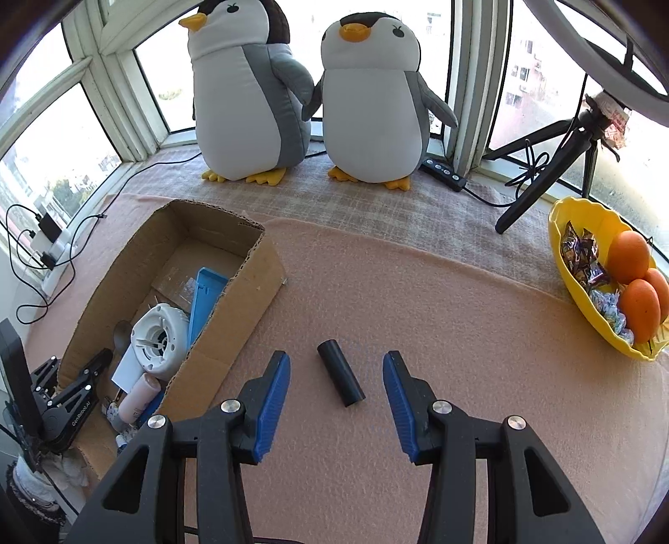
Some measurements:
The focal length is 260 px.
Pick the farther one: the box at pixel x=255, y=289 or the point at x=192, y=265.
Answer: The point at x=192, y=265, I'd say.
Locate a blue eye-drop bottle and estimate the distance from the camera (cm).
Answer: There isn't a blue eye-drop bottle in this view.
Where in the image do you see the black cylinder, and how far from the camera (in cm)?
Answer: x=340, y=378, 18 cm
